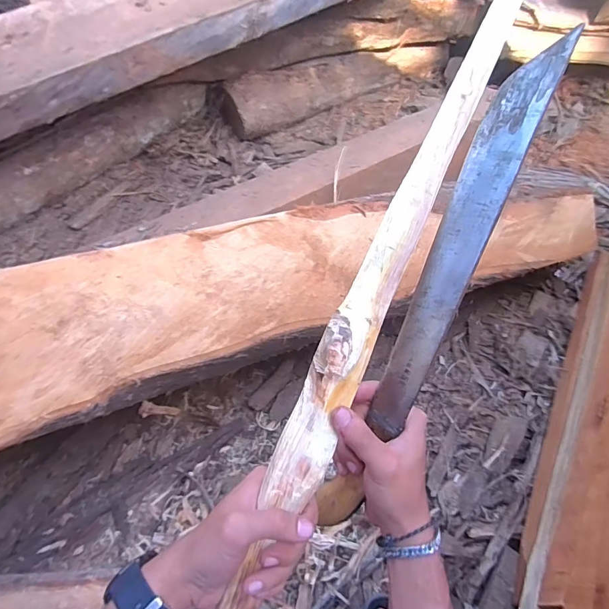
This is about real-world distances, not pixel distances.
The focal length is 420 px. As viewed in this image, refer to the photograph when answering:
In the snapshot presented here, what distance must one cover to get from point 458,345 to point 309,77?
1115mm

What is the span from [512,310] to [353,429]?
102.3 cm

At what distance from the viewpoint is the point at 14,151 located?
1.21 meters

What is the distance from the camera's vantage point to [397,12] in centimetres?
147.1

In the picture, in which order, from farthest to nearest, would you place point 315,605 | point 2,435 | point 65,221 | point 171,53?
point 65,221, point 171,53, point 315,605, point 2,435

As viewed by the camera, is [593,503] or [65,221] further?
[65,221]

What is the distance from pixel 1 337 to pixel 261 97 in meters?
1.14

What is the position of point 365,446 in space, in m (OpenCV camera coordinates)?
(0.046, 0.105, 0.310)

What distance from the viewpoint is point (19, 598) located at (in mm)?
607

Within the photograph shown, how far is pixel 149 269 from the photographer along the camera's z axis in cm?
75.4

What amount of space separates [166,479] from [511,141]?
2.833 ft

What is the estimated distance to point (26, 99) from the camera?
3.030 ft

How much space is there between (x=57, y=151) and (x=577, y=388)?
1.52 meters

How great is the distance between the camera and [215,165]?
55.78 inches

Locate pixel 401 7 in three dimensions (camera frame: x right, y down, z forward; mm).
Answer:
(350, -1072, 1461)

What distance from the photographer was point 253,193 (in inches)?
46.78

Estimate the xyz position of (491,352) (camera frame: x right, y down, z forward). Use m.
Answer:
(0.487, 0.124, 1.070)

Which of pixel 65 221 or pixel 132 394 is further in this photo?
pixel 65 221

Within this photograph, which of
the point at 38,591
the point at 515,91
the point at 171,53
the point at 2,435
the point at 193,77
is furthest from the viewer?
the point at 193,77

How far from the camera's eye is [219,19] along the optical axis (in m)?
1.05

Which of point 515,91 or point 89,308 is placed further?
point 89,308

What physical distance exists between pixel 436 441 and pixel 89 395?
28.34 inches

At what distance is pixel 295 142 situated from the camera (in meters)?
1.52
